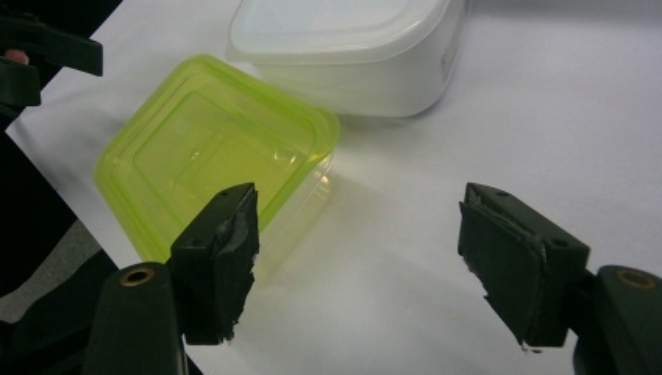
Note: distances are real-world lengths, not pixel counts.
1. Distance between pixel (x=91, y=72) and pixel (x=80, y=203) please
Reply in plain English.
The estimated distance from pixel (x=80, y=203) to pixel (x=91, y=72) is 4.7 inches.
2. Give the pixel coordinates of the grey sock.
There isn't a grey sock in this view.
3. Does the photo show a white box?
Yes
